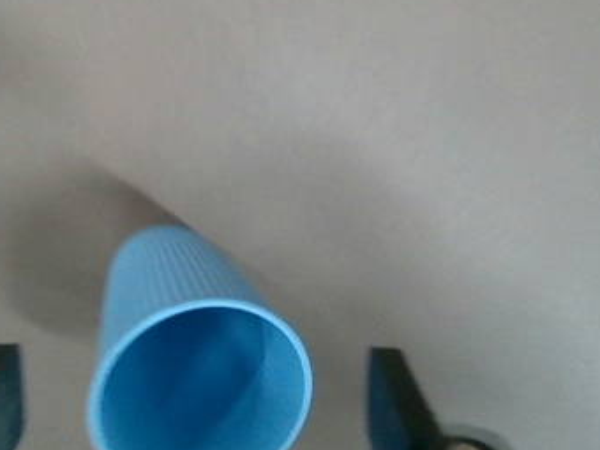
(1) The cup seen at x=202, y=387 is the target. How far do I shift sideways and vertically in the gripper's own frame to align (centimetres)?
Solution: Left: 0.4 cm / down: 4.9 cm.
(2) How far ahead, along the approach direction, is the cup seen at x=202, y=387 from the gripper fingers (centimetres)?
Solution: 11.0 cm.
